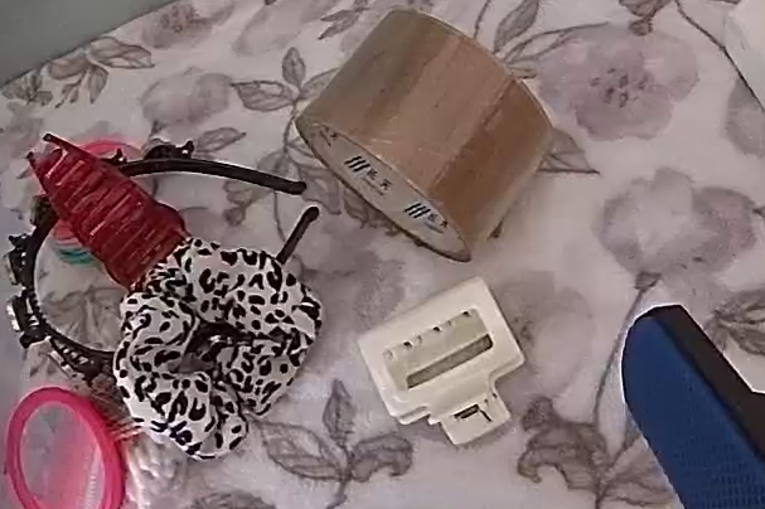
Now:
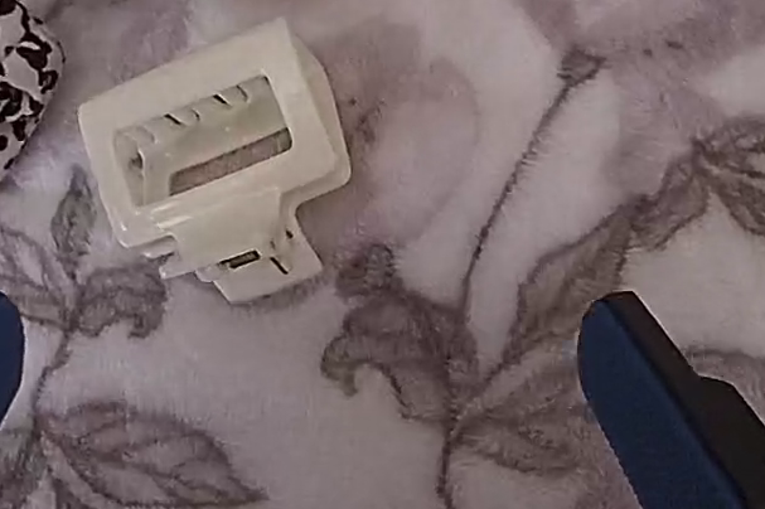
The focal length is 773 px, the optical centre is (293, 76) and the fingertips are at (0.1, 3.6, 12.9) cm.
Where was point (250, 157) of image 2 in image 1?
[460, 358]
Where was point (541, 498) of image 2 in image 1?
out of view
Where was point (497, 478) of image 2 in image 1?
out of view
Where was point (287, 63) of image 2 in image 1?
[487, 300]
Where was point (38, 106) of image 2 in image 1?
[311, 343]
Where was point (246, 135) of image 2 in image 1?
[454, 347]
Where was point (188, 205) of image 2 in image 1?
[431, 388]
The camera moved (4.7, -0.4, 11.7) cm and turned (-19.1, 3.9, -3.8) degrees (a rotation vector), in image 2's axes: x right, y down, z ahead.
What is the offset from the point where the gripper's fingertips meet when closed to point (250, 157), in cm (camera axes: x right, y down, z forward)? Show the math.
In image 1: (460, 358)
Lens distortion: too large to triangulate
Depth by eye ~ 16.9 cm
Right of the camera = (x - centre x) * depth / focal length = (250 - 293) * 16.9 / 773 = -0.9 cm
Down from the camera = (y - centre y) * depth / focal length = (157 - 76) * 16.9 / 773 = 1.8 cm
From the fingertips = (right, down, depth) - fingertips = (-0.9, 1.8, 16.9) - (0.1, 3.6, 12.9) = (-1.0, -1.8, 4.0) cm
Is that point where the fingertips would close? no
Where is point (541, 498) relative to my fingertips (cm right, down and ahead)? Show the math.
In image 1: out of view, so can't triangulate
Depth by eye ~ 12.4 cm
Right of the camera ~ 4.6 cm
Down from the camera ~ 7.9 cm
From the fingertips = (right, down, depth) - fingertips = (4.6, 7.9, 12.4) - (0.1, 3.6, 12.9) = (4.5, 4.3, -0.5) cm
Is that point where the fingertips would close? no
